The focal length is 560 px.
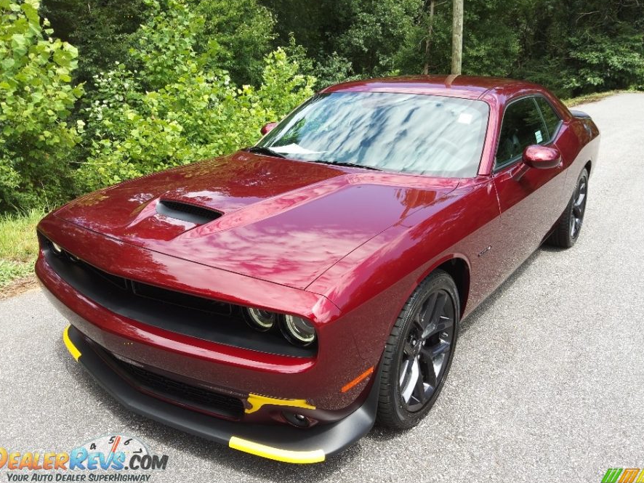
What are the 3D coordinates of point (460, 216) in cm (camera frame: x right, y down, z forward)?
(67, -12, 271)

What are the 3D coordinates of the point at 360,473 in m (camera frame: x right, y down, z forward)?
(0.16, 0.94, 2.28)

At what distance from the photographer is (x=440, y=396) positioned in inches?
111

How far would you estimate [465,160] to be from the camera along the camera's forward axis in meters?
3.13

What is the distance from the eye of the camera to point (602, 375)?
2991mm

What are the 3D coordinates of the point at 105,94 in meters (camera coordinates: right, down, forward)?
(-2.96, -2.01, 7.71)

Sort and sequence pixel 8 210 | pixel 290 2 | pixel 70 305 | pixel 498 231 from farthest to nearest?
1. pixel 290 2
2. pixel 8 210
3. pixel 498 231
4. pixel 70 305

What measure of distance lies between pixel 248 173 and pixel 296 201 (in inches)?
22.4

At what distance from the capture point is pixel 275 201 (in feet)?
8.64

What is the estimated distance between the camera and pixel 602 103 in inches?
739

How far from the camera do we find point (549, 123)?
14.4 feet

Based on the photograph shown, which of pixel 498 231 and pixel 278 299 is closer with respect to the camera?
pixel 278 299

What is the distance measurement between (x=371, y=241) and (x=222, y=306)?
64 centimetres

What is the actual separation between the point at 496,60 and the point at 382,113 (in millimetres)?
26705

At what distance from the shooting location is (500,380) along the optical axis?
116 inches

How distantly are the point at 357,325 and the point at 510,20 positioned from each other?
33.0 metres

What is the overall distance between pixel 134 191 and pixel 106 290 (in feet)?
2.20

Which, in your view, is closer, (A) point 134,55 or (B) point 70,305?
(B) point 70,305

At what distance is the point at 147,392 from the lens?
7.81 feet

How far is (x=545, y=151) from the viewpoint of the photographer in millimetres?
3306

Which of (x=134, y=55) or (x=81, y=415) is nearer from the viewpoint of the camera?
(x=81, y=415)

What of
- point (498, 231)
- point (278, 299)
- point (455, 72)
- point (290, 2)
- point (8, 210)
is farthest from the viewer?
point (290, 2)

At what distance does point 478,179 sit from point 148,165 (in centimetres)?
432
